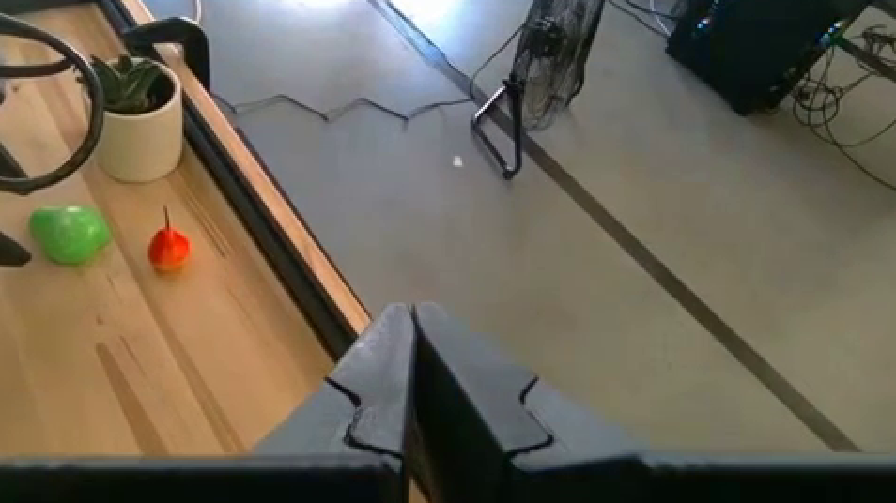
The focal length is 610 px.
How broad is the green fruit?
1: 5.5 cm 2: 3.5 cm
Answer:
1: 5.5 cm
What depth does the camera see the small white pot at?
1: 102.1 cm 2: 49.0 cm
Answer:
2: 49.0 cm
